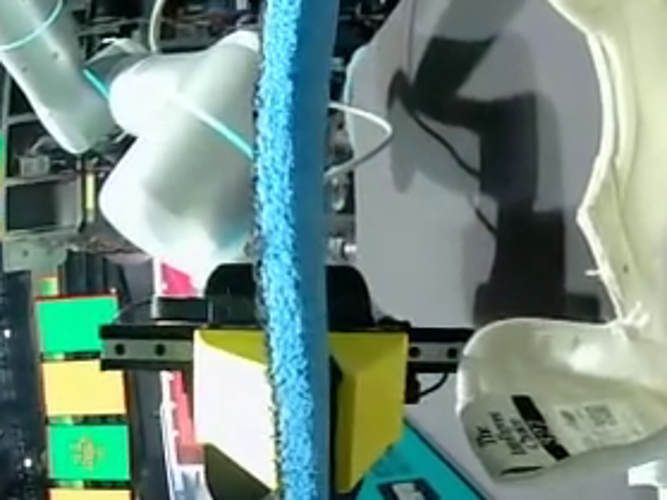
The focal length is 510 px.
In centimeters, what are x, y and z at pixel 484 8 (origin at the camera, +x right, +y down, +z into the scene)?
(14.5, -24.3, 44.4)

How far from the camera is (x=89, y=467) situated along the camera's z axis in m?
6.398

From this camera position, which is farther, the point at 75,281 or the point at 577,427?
the point at 75,281

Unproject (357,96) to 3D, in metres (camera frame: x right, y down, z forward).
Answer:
(0.046, -0.299, 0.955)

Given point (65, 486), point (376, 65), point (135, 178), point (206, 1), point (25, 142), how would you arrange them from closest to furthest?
point (135, 178) < point (376, 65) < point (25, 142) < point (206, 1) < point (65, 486)

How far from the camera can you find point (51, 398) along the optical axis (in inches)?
247.36

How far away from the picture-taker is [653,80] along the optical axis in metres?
0.180

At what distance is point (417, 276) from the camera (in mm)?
660

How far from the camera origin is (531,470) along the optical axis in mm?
113

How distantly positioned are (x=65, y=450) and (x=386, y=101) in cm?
752.9

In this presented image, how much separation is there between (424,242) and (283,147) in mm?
582

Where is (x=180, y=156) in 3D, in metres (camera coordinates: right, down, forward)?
(-0.100, -0.064, 0.322)

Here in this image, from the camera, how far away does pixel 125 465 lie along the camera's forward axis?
6.520 m

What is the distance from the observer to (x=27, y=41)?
0.466 metres

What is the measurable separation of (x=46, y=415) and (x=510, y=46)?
7.688 metres

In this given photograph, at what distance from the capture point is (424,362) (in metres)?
0.183

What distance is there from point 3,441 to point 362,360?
7.935m

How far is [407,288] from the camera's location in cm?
70.0

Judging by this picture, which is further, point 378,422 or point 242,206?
point 242,206

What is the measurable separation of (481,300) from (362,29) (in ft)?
7.604

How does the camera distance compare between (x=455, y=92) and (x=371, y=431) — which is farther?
(x=455, y=92)

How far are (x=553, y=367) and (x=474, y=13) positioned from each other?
1.403 ft

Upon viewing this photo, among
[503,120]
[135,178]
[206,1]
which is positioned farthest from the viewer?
[206,1]
